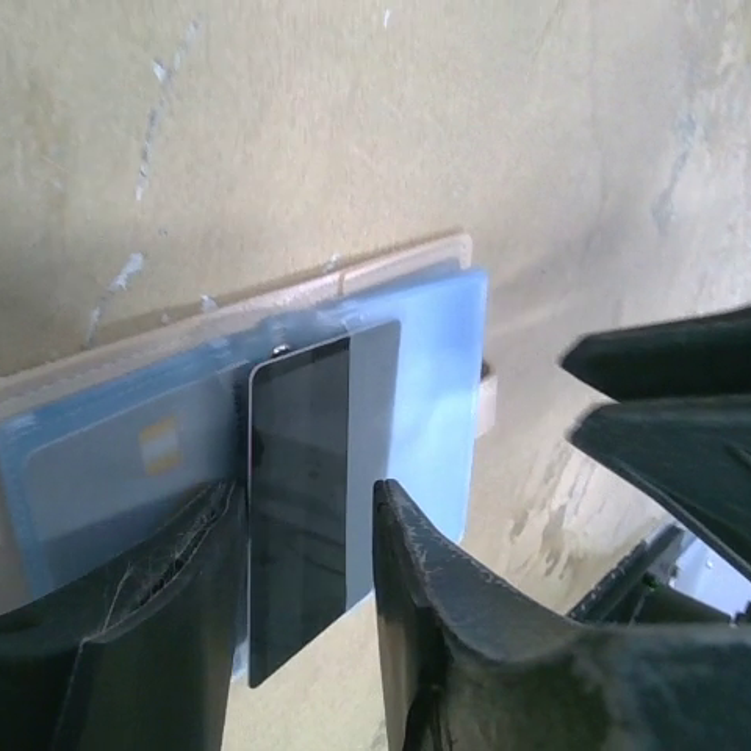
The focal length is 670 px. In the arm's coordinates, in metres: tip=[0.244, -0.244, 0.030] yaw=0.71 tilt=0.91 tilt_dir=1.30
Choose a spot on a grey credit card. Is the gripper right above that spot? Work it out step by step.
Grey credit card: at (321, 390)
Going straight down, the gripper lands at: (276, 478)
Gap right in the image ~ 0.016 m
Gap up in the image ~ 0.017 m
Image right, in the arm's axes = (cos(yaw), sin(yaw)) = (cos(0.71), sin(0.71)) = (0.758, 0.652)
Image up, in the arm's axes = (-sin(yaw), cos(yaw)) = (-0.652, 0.758)
Move = gap right * image right + gap up * image up = 0.016 * (0.758, 0.652) + 0.017 * (-0.652, 0.758) = (0.001, 0.023) m
Goal = tip + move = (0.244, -0.244) + (0.001, 0.023) = (0.245, -0.221) m
Length of the move = sqrt(0.001**2 + 0.023**2) = 0.023 m
Lined up (within 0.02 m)? 0.023 >= 0.02, so no
